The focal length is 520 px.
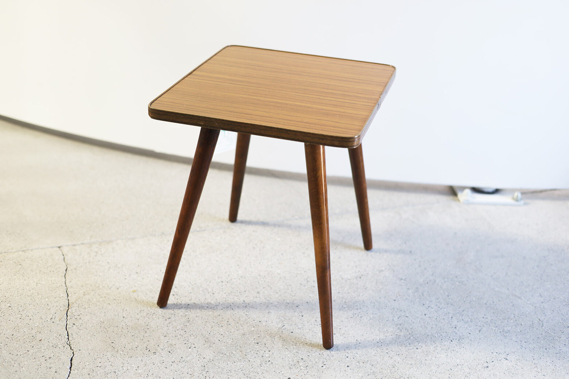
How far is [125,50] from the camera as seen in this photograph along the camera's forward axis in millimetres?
1813

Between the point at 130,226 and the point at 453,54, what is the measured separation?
113cm

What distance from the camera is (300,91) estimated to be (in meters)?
1.09

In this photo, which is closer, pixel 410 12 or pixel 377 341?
pixel 377 341

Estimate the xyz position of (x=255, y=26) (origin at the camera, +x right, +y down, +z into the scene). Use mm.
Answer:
(-95, -530, 1681)

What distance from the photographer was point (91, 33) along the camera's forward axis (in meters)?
1.82

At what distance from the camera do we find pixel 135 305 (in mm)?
1259

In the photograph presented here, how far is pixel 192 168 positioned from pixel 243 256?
42cm

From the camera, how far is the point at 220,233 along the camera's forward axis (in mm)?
1549

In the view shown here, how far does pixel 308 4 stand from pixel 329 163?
533mm

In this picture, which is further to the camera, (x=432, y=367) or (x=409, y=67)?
(x=409, y=67)

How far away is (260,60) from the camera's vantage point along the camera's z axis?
1.26 metres

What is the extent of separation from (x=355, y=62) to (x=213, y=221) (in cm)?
66

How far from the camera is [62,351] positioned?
1.12m

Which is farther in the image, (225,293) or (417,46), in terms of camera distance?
(417,46)

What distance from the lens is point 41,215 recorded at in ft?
5.21

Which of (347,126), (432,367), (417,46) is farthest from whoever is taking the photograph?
(417,46)

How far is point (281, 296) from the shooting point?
51.8 inches

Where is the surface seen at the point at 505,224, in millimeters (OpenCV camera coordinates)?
(712, 113, 1664)

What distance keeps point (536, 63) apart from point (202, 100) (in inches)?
44.1

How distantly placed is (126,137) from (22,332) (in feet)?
3.06

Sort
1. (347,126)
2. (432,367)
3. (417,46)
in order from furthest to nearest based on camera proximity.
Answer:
(417,46)
(432,367)
(347,126)

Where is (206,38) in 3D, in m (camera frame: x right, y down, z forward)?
(-0.26, -0.50, 1.72)
